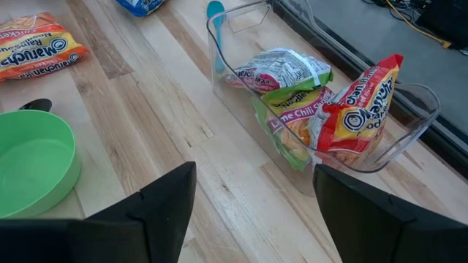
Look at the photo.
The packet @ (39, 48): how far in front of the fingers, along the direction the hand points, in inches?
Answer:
10.2 inches
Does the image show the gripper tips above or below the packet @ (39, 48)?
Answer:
below
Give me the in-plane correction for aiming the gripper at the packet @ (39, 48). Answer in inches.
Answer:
left: 11.3 inches, up: 2.0 inches
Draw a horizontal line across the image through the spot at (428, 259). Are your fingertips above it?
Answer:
yes
